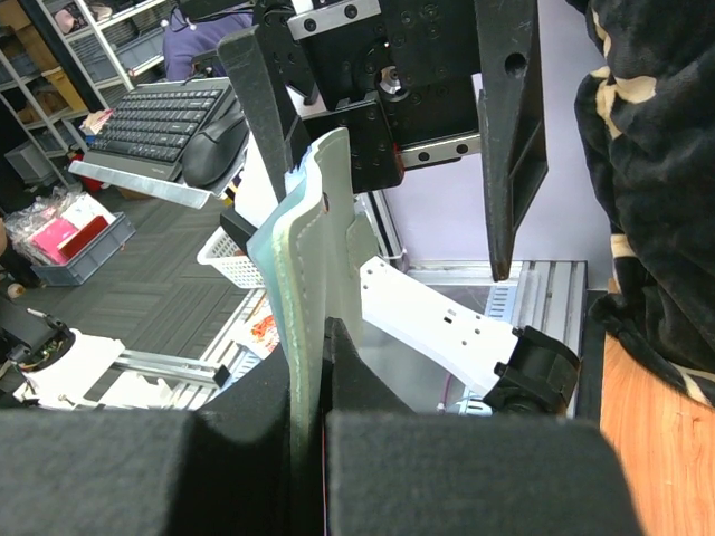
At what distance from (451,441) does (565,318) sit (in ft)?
2.25

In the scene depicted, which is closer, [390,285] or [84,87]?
[390,285]

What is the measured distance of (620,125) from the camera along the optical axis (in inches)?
18.35

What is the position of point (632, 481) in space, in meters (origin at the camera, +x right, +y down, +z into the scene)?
(0.269, 0.210, 0.478)

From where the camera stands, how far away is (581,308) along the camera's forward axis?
66.3 centimetres

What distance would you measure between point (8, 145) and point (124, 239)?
159.2 centimetres

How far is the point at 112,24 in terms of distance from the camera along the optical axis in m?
3.65

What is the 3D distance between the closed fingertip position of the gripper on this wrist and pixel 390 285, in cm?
34.1

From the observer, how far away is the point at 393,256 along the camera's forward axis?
2.744ft

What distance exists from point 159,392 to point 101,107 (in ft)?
12.91

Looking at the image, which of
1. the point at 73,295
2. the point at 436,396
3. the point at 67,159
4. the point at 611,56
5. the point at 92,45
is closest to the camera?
the point at 611,56

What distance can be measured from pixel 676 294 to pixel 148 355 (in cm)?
79.8

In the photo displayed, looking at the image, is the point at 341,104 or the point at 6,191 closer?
the point at 341,104

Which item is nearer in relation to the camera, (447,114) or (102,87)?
(447,114)

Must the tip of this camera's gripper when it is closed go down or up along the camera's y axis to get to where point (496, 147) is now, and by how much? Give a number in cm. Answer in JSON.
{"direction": "up", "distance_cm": 6.4}

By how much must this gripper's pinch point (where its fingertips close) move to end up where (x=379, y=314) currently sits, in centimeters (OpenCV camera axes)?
(3.3, 2.8, 33.8)

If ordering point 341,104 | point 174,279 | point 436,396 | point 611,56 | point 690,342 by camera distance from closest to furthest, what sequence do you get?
1. point 341,104
2. point 611,56
3. point 690,342
4. point 436,396
5. point 174,279

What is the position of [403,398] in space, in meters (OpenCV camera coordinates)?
(0.060, 0.171, 0.635)

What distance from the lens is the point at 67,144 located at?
163.35 inches

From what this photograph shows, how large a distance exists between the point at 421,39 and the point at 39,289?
385.2cm

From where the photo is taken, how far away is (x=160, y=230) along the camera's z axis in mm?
3423

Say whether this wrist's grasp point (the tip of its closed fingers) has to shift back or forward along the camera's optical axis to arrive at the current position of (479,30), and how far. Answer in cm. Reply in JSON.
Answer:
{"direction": "forward", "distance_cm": 3.2}

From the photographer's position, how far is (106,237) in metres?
3.34

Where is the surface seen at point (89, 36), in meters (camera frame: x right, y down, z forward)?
(-2.077, -1.798, 3.612)

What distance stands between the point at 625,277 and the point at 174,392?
67.3cm

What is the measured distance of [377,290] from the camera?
48.7 centimetres

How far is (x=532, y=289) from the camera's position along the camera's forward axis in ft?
2.36
